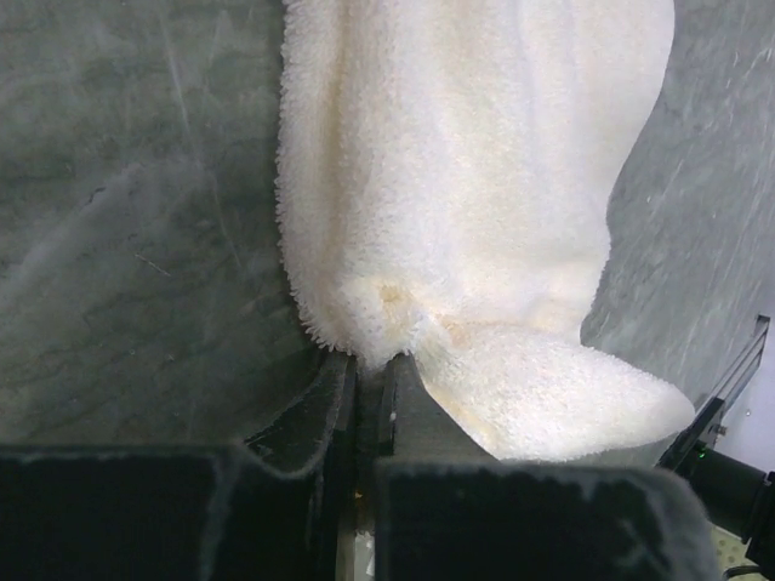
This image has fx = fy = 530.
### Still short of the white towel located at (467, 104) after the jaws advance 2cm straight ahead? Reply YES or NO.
YES

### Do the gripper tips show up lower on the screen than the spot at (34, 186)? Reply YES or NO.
YES

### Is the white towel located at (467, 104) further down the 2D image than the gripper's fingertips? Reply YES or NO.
NO

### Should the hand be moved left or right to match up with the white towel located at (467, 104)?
right

